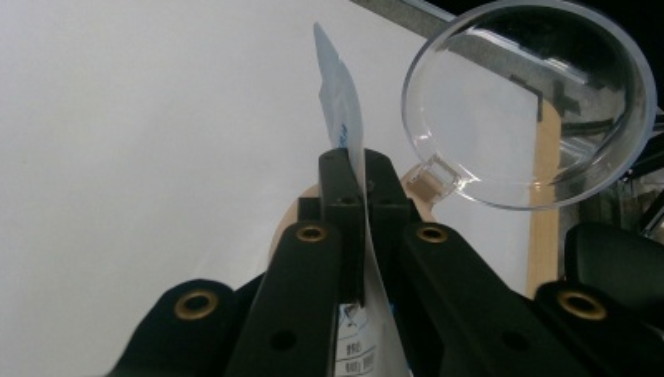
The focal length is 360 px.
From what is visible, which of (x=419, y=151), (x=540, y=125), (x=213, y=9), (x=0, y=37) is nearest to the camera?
(x=419, y=151)

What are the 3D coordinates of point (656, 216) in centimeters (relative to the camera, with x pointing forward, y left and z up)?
(121.3, -108.6, -9.5)

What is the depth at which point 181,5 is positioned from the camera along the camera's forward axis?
0.970ft

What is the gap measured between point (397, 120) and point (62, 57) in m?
0.256

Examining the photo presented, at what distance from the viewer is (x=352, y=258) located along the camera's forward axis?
0.296 feet

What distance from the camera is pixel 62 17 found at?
26.1cm

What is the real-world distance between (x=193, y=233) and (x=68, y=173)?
85 millimetres

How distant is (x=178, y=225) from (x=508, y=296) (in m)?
0.209

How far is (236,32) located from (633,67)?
27.5 centimetres

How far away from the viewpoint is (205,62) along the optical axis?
0.280m

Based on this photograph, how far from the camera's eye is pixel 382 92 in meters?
0.319

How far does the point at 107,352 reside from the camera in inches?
7.47

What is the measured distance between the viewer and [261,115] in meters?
0.275

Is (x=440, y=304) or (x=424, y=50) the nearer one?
(x=440, y=304)

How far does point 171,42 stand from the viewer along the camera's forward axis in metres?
0.278

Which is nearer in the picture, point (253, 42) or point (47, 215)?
point (47, 215)

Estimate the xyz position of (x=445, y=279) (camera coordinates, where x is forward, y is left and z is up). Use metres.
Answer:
(0.065, -0.020, -0.016)

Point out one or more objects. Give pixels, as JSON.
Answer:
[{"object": "clear round hinged lid", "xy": [528, 100]}]
